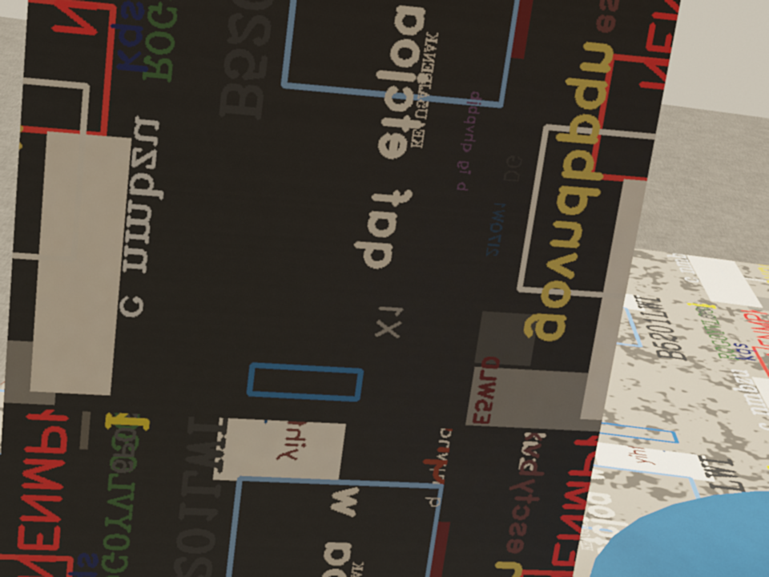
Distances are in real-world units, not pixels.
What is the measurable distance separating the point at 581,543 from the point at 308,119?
270mm

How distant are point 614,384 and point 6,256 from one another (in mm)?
2247

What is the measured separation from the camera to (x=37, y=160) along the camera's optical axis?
0.458 meters

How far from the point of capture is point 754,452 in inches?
30.73

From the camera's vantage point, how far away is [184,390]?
48.9cm

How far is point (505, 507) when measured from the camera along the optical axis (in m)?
0.521

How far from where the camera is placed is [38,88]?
1.479 feet

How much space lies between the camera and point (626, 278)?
19.75 inches

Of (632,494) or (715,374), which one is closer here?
(632,494)

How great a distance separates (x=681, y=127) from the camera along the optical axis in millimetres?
4801

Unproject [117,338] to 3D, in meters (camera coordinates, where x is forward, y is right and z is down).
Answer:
(0.479, -0.078, 0.015)

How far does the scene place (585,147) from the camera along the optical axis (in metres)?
0.485

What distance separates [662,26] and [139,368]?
18.3 centimetres

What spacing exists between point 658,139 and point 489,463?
4.181 m

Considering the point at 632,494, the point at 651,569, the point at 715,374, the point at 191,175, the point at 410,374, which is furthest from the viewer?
the point at 715,374

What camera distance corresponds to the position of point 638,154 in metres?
0.489

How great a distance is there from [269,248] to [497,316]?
0.242 ft

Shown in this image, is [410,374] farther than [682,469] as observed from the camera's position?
No

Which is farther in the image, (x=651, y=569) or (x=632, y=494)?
(x=632, y=494)

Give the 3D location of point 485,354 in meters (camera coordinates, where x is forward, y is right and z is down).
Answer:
(0.502, 0.031, 0.020)

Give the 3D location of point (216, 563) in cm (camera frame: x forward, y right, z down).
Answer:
(51.0, -5.2, 8.6)

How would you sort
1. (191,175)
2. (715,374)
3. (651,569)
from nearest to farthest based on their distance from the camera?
(191,175) → (651,569) → (715,374)

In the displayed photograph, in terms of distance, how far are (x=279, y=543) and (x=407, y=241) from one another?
0.105 m
